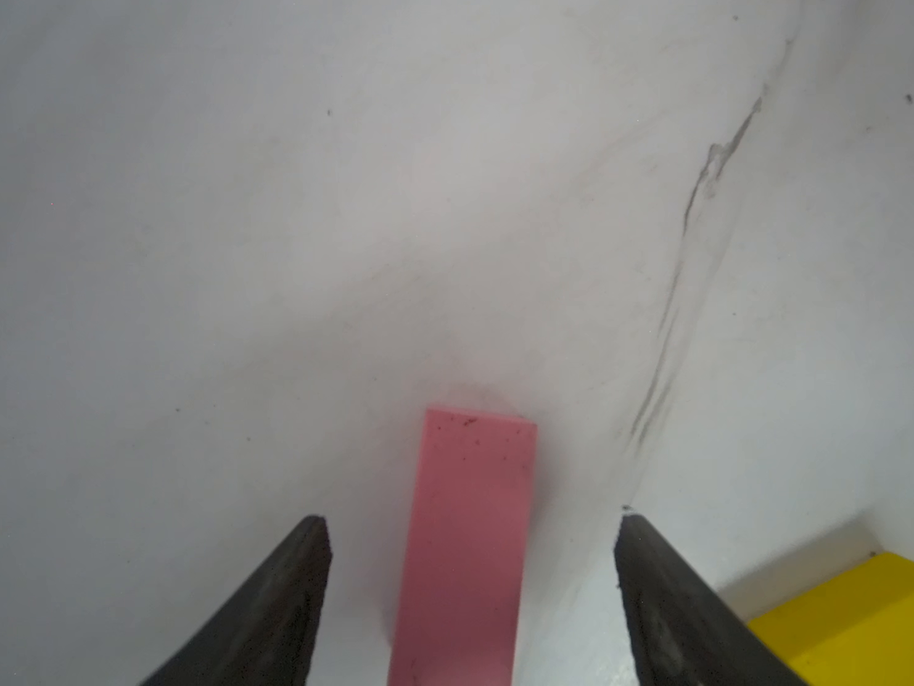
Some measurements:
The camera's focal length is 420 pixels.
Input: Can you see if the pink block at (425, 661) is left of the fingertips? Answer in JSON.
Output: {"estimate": true}
